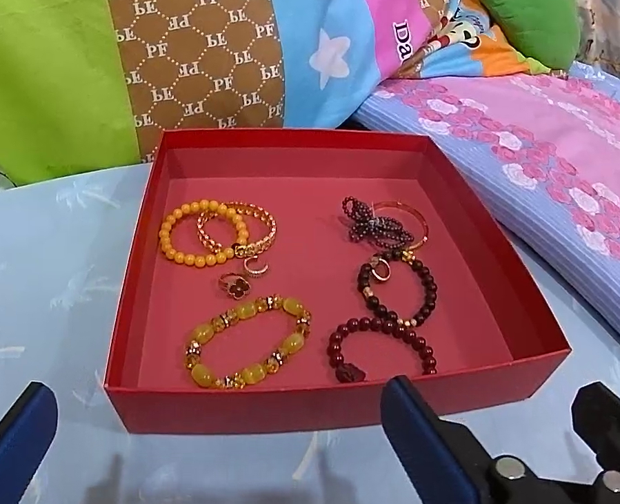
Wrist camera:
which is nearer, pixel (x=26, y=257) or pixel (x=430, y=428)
pixel (x=430, y=428)
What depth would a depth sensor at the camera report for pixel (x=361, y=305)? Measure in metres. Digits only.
0.277
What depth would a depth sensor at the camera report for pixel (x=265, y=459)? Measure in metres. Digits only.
0.192
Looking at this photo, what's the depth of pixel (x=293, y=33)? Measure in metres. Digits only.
0.357
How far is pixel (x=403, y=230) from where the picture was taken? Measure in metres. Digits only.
0.333
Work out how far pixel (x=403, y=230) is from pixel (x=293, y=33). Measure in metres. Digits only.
0.202
